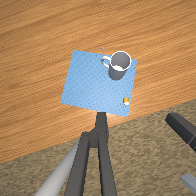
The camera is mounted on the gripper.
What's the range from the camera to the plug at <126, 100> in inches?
13.7 inches

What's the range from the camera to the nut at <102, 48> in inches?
15.7 inches

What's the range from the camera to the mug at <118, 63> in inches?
14.4 inches

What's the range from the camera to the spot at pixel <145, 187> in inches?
42.0 inches

